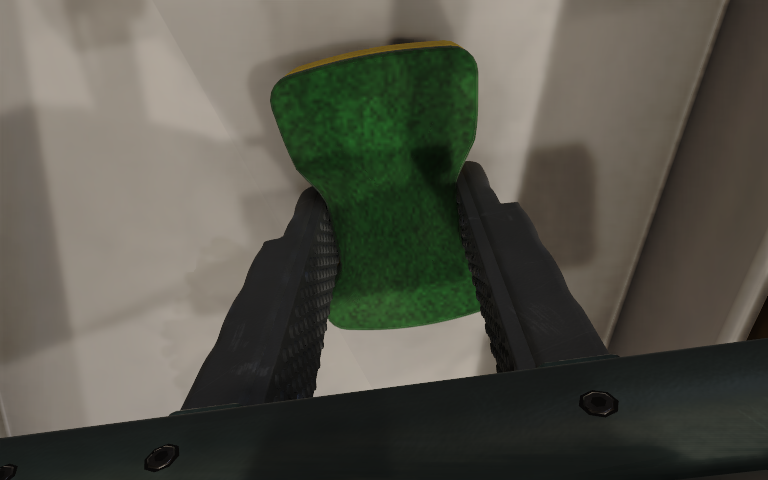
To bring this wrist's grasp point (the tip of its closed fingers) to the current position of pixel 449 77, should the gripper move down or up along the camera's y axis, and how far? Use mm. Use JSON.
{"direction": "up", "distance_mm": 36}

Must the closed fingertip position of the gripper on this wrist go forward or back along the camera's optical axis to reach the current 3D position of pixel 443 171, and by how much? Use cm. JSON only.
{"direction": "back", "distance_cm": 3.0}

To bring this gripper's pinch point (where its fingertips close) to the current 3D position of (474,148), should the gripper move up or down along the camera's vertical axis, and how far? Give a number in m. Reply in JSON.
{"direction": "up", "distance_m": 0.023}

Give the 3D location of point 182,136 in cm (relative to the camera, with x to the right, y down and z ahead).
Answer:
(-8.0, -4.1, 21.7)

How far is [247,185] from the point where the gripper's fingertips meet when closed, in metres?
0.06

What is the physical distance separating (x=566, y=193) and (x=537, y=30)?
66 mm

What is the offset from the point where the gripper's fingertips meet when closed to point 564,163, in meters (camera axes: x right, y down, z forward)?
(0.069, -0.017, 0.013)

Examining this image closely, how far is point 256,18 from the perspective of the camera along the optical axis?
0.20 m

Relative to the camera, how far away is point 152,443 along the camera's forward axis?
77mm

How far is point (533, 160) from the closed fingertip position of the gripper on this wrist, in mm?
61

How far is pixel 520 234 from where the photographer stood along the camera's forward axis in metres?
0.14

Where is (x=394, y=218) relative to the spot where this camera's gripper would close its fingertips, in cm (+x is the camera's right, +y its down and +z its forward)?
(0.0, 0.7, -2.3)

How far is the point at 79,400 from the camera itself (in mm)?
276

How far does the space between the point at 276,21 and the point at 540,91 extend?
0.335 ft

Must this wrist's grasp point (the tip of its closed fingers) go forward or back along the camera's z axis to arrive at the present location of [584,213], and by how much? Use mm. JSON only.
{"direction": "forward", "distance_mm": 23}

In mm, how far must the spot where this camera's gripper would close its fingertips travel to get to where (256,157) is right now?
60

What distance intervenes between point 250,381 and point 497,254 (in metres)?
0.06

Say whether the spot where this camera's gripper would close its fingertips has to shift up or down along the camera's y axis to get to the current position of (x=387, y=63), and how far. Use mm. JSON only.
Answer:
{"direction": "up", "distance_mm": 39}

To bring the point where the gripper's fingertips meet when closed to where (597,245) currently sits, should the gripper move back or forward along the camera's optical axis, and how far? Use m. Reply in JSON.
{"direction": "forward", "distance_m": 0.029}

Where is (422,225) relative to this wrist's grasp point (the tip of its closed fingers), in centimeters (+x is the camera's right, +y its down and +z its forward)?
(0.9, 0.9, -2.2)
